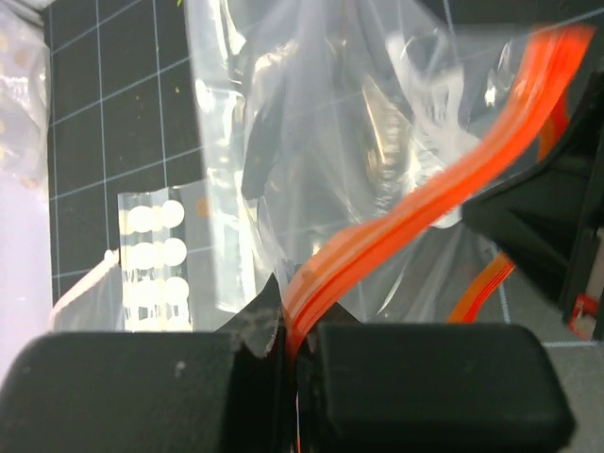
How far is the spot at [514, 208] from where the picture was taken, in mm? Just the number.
175

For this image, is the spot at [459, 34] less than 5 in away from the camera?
no

